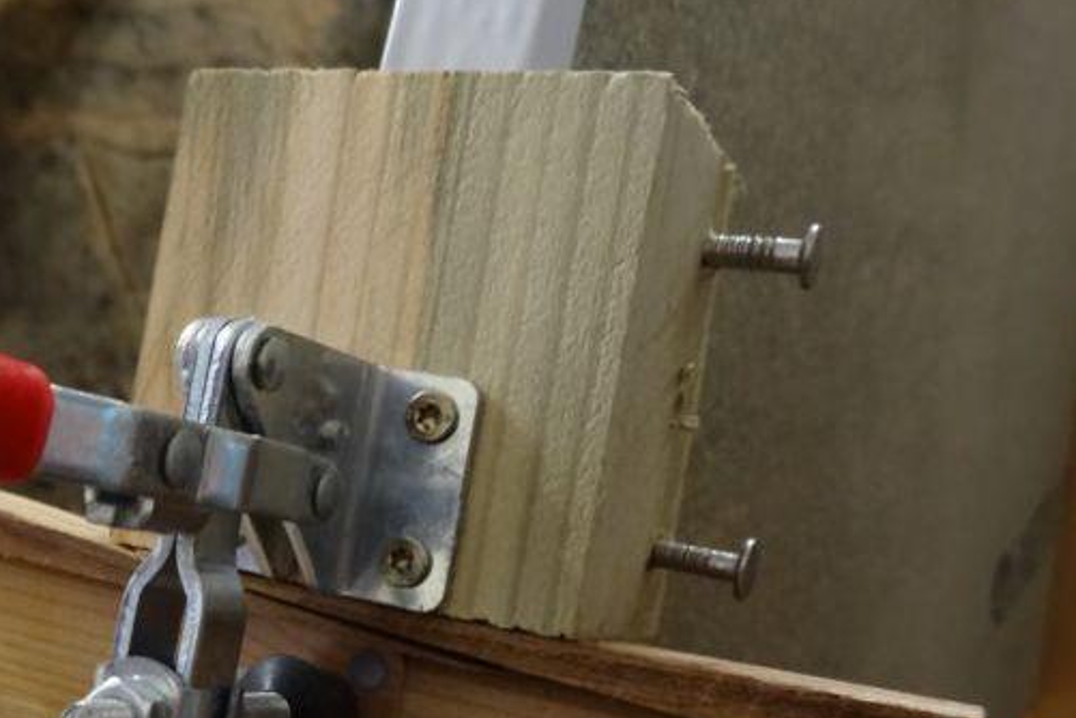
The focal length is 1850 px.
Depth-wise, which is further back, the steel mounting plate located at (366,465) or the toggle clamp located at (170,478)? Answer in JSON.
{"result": "steel mounting plate"}

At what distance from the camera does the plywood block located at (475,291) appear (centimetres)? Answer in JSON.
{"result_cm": 30}

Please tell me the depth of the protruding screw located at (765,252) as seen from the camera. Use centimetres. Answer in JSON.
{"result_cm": 31}

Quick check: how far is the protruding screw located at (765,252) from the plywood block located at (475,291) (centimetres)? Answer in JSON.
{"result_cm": 5}

